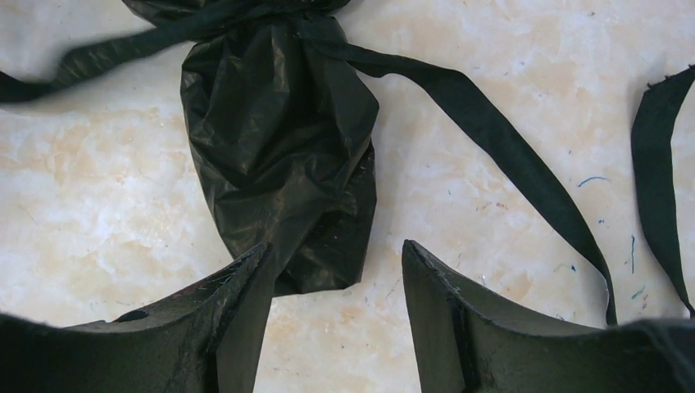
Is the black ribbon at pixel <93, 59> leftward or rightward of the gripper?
Confirmed: left.
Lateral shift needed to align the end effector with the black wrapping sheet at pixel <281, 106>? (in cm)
Should be 3.2 cm left.
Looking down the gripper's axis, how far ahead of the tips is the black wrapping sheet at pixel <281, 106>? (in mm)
Around 85 mm to go.
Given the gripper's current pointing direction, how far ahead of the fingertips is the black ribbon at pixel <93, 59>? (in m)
Looks like 0.111 m.
